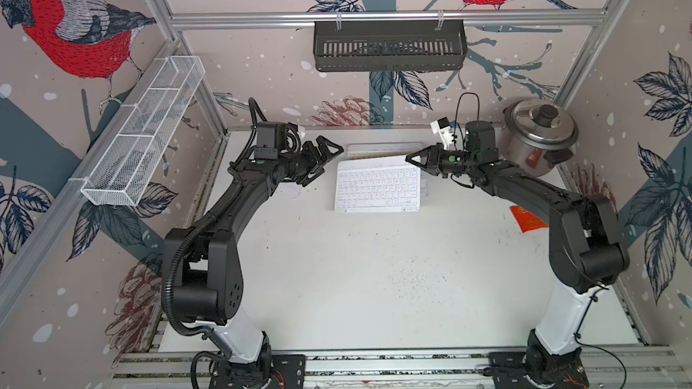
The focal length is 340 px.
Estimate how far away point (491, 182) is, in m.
0.712
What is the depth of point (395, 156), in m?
0.901
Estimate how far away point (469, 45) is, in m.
1.044
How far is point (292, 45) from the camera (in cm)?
103.5
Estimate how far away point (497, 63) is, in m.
1.091
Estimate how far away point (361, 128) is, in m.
1.276
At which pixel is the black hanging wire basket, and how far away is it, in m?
(404, 44), 1.078 m
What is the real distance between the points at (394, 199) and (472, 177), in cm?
21.7
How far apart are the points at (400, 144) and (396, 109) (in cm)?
17.5
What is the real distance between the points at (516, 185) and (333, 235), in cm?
52.3
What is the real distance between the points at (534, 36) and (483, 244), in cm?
62.8
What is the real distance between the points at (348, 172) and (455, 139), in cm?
30.8
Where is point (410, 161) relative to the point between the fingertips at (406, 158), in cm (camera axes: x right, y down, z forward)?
0.7, 0.7, -1.5
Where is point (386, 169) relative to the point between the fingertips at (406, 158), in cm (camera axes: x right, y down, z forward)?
-5.3, 2.8, 0.9
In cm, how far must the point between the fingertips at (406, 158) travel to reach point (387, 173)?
6.7
